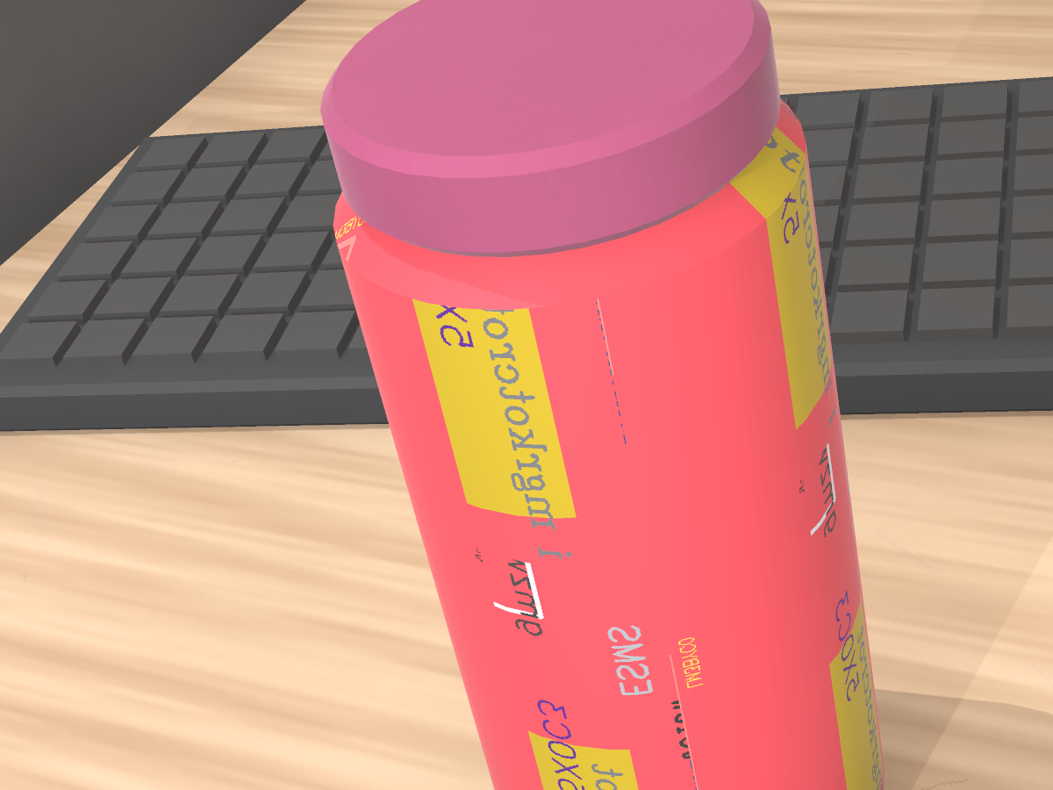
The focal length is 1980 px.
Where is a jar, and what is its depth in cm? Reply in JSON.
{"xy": [612, 387], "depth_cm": 26.0}
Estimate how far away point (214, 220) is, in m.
0.538
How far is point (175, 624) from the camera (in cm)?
42.5
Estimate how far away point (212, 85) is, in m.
0.647
